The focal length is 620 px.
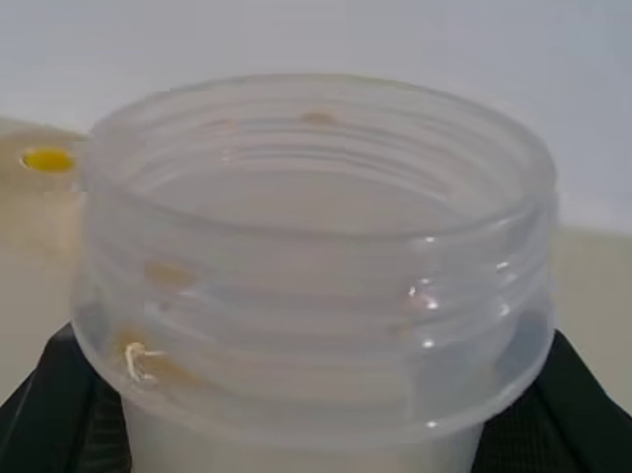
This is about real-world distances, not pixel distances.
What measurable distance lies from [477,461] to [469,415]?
0.044 feet

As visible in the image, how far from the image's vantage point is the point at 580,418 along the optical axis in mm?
69

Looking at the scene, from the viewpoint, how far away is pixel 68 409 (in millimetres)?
62

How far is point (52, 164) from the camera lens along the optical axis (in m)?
0.44

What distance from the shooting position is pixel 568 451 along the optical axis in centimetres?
6.6

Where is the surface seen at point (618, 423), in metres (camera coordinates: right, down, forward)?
(0.032, 0.020, 0.069)

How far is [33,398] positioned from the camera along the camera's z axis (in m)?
0.06

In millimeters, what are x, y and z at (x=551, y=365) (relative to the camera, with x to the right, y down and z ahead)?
(27, 15, 75)

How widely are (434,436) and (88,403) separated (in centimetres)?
3.7

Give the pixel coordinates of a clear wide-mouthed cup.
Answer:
(315,250)

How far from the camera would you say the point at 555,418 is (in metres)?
0.07

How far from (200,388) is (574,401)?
1.61 inches

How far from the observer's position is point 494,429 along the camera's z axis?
2.97 inches

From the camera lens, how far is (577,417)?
2.70 inches
